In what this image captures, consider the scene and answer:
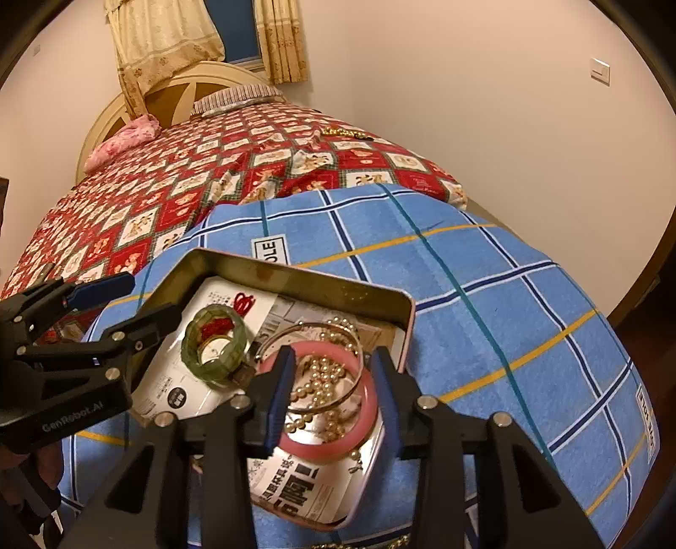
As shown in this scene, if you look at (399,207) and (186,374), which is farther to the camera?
(399,207)

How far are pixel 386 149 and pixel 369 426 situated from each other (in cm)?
54.2

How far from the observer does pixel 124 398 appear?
73mm

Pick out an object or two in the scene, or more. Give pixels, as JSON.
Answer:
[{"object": "thin gold bangle", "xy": [313, 372]}, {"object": "pink bangle", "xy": [326, 447]}]

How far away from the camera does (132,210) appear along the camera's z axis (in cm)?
39.7

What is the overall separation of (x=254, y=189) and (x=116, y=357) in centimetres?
31.9

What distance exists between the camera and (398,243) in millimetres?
251

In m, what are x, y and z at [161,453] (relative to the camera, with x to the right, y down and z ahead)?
(-0.045, 0.044, 0.048)

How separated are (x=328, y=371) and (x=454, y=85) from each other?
1.491 m

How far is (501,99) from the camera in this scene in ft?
2.395

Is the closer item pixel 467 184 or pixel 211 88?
pixel 467 184

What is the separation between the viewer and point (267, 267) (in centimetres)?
19.6

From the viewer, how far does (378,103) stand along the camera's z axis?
1.584m

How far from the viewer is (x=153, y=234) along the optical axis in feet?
1.104

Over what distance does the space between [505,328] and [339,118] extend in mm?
2438

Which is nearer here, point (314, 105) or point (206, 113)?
point (206, 113)

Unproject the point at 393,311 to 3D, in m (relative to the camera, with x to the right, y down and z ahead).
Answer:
(0.046, 0.016, 0.183)

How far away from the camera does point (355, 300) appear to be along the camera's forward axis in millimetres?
190
